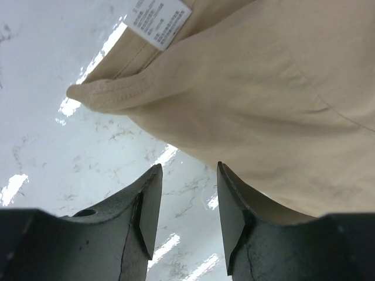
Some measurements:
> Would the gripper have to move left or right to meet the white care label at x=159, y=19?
The lateral correction needed for the white care label at x=159, y=19 is to the left.
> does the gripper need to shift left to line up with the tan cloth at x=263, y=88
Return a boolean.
false
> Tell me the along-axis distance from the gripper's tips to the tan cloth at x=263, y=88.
To be level with the tan cloth at x=263, y=88, the gripper must still advance 6.0 centimetres.
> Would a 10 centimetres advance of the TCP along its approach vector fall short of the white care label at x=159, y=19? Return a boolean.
false
